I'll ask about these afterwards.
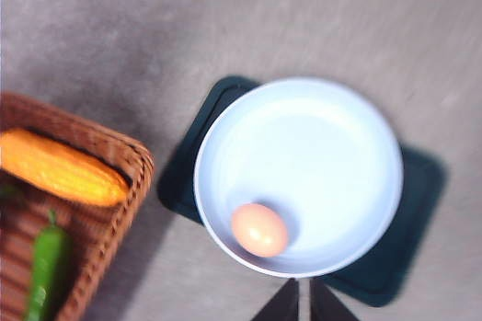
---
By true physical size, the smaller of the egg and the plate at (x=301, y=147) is the egg.
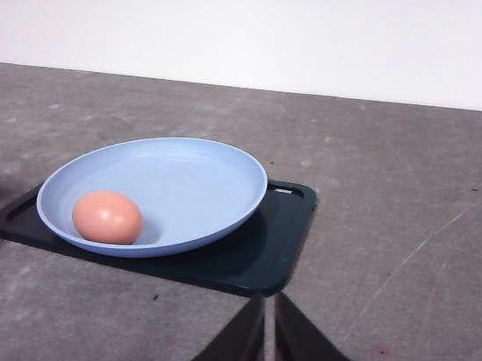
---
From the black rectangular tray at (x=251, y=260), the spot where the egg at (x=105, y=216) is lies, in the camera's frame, 10.8 centimetres to the left, 3.6 centimetres up and 2.1 centimetres back.
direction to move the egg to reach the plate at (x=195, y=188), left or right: right
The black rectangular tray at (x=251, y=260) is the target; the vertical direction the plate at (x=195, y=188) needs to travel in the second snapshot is down.
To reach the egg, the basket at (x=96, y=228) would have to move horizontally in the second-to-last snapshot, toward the right.
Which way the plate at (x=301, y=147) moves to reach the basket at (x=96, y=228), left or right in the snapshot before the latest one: left.
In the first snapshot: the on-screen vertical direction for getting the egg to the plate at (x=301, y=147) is up
